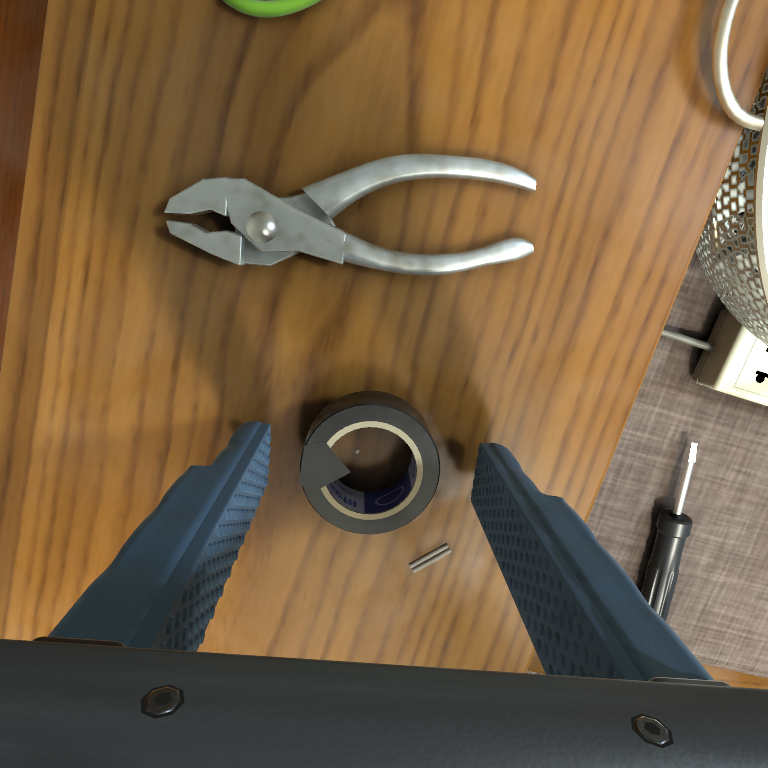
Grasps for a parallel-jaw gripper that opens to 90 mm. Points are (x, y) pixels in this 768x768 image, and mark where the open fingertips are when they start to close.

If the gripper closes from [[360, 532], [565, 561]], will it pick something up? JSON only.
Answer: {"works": false, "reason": "finger_hits_object"}

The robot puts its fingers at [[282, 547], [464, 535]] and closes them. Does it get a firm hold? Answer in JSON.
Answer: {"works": false, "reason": "slips"}

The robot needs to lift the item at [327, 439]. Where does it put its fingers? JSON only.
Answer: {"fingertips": [[275, 460], [464, 451]]}

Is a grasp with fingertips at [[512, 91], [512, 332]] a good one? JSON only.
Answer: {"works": false, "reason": "slips"}

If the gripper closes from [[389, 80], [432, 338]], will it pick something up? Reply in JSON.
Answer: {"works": true}

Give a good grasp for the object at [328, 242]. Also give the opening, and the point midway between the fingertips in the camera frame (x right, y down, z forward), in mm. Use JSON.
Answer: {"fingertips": [[350, 88], [363, 333]], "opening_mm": 83, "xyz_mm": [-9, -59, 194]}

